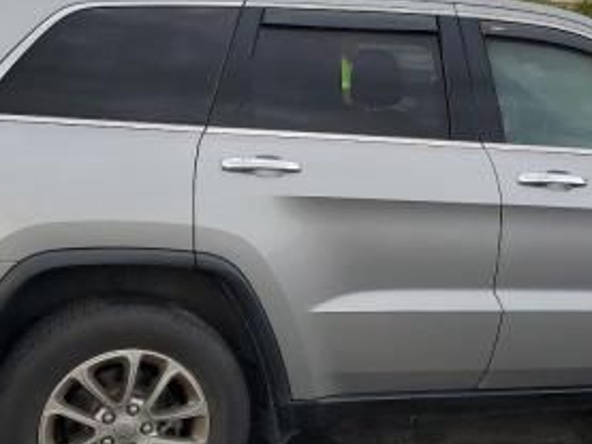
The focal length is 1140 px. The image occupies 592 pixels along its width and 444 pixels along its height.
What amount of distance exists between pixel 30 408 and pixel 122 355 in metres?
0.32

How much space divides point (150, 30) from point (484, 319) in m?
1.46

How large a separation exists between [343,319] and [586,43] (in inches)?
54.1

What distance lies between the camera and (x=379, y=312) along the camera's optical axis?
373 cm

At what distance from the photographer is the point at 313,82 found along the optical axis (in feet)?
12.4

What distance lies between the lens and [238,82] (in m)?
3.73

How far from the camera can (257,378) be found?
3.82 m

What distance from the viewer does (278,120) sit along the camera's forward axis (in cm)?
372

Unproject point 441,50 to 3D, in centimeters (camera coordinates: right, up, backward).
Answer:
(50, 59, -394)

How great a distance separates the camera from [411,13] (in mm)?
3947

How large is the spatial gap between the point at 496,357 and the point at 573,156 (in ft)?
2.46

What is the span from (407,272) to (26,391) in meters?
1.27

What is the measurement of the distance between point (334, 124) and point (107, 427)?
4.00ft

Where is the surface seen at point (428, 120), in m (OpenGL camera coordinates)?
(0.45, 0.34, -3.85)

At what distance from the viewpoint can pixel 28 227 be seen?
3437 millimetres

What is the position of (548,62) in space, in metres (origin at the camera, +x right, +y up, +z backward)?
(0.90, 0.57, -4.06)

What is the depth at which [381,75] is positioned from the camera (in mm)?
3855

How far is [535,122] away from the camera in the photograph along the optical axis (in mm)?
3983
